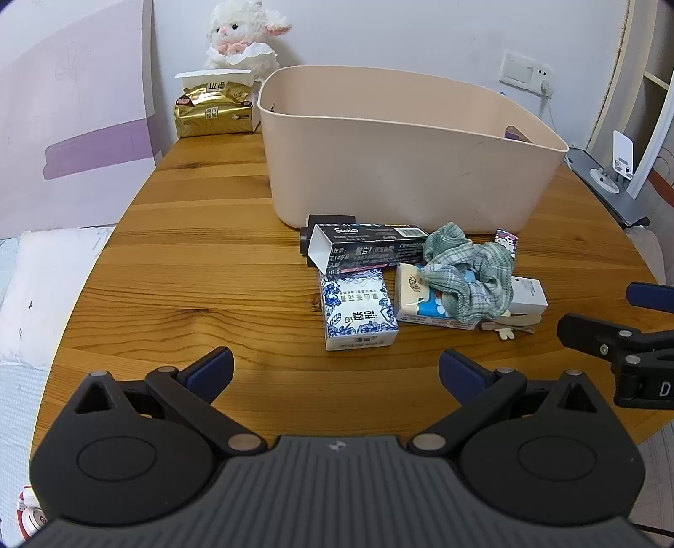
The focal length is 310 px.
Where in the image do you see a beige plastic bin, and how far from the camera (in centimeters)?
(404, 168), 22.8 centimeters

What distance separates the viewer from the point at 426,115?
0.380 meters

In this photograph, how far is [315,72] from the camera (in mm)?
328

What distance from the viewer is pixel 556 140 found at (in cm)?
24.5

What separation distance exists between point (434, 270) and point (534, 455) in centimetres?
16.5

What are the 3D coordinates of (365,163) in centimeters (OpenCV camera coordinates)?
(2.0, -8.4, 22.4)

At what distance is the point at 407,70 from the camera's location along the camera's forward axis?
1.879ft

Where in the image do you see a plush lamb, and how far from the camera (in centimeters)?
(242,36), 41.1 centimeters

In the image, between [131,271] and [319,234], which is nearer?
[319,234]

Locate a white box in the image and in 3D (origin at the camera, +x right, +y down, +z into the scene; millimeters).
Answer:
(528, 292), at (166, 15, 240)

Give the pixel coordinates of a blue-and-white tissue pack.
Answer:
(358,312)

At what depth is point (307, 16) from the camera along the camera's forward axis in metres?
0.474

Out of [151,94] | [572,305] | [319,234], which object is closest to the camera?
[319,234]

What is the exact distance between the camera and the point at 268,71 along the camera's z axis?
1.555ft

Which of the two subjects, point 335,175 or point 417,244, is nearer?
point 335,175

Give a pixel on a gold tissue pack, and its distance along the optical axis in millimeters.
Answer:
(215, 110), 409 millimeters

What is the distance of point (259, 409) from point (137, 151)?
634 millimetres

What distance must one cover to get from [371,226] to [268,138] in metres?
0.104

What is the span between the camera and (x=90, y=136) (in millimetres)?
492

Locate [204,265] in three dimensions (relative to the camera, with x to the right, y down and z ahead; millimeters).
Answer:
(-119, -9, 261)

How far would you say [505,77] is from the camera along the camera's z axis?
22.26 inches

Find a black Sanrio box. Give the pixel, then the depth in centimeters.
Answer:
(366, 249), 21.9 centimeters

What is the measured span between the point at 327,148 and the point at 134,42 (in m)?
0.579
